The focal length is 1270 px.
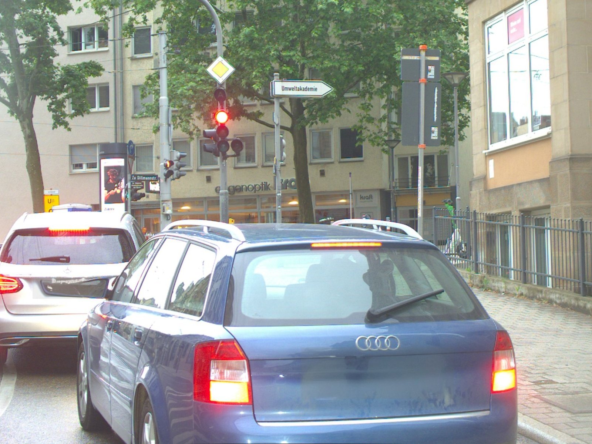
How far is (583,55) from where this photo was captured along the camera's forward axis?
17943 mm

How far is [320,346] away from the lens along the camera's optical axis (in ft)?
17.7

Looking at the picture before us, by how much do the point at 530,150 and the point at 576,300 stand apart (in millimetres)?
4089

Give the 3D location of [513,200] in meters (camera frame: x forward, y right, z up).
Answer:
(20.28, 3.47, 0.35)

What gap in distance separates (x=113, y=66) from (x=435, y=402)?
51082 millimetres

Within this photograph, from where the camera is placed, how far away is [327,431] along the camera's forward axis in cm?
534

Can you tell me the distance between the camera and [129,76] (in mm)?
63285

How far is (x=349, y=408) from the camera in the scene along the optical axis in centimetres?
538

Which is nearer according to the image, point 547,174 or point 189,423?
point 189,423

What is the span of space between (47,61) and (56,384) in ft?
151

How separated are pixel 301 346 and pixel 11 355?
23.5ft

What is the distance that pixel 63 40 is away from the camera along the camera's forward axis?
175 feet

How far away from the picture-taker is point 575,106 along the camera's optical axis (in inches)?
712

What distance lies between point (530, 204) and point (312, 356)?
48.1 feet

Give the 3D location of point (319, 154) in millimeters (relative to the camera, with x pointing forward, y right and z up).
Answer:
(58224, 1103, 3101)

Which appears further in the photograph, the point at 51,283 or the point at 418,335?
the point at 51,283

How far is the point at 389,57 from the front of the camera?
45339mm

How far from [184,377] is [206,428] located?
328mm

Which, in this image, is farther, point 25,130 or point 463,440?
point 25,130

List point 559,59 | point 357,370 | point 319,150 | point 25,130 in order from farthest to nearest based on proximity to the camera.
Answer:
point 25,130 > point 319,150 > point 559,59 > point 357,370

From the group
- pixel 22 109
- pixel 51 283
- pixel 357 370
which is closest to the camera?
pixel 357 370

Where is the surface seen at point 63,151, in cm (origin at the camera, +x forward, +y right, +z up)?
(6453, -1187, 358)

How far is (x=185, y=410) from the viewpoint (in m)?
5.69
